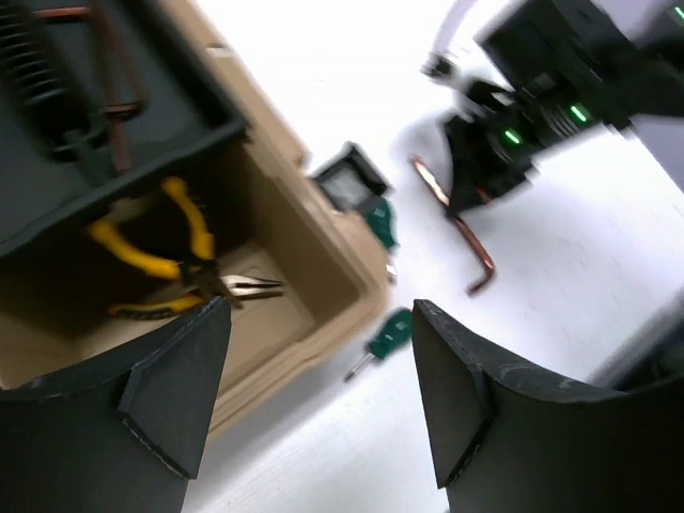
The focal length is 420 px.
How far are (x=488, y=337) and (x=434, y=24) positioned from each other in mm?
446

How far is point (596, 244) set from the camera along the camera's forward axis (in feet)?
1.786

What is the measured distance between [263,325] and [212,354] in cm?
29.6

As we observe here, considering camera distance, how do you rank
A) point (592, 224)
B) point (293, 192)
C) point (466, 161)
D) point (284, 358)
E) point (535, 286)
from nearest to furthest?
point (284, 358) < point (293, 192) < point (466, 161) < point (535, 286) < point (592, 224)

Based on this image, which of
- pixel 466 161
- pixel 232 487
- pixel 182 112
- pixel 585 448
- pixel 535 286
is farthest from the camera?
pixel 535 286

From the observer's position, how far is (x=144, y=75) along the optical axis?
12.95 inches

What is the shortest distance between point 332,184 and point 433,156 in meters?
0.239

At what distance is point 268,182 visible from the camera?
12.08 inches

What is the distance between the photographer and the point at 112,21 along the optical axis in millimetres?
336

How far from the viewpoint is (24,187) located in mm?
291

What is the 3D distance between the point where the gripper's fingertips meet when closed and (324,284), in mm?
190

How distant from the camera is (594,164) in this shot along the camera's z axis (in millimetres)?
584

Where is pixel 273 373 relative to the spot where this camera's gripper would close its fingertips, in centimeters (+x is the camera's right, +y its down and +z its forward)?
(-3.1, 5.0, 9.9)

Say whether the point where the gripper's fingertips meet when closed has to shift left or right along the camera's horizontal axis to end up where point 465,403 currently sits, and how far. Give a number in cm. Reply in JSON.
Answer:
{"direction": "right", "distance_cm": 3.3}

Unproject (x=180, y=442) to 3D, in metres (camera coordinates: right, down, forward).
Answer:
(-0.038, 0.046, 0.104)

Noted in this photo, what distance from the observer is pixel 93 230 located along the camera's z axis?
29.8 cm

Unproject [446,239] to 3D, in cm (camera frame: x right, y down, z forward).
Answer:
(13.3, -2.4, 49.8)

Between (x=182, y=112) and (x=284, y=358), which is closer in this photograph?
(x=284, y=358)

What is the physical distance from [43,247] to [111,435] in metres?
0.231

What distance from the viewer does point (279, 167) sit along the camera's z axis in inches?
11.54

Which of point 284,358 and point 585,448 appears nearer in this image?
point 585,448

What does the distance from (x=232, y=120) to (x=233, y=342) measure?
21.9 centimetres

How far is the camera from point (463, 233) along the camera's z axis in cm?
50.2

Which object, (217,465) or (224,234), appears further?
(224,234)

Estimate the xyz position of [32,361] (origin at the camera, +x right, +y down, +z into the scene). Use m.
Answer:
(-0.198, 0.067, 0.273)

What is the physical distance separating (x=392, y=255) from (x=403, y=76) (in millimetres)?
255

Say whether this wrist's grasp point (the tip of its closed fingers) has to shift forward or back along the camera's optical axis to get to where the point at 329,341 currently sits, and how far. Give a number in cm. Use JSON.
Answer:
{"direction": "forward", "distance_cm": 11.0}
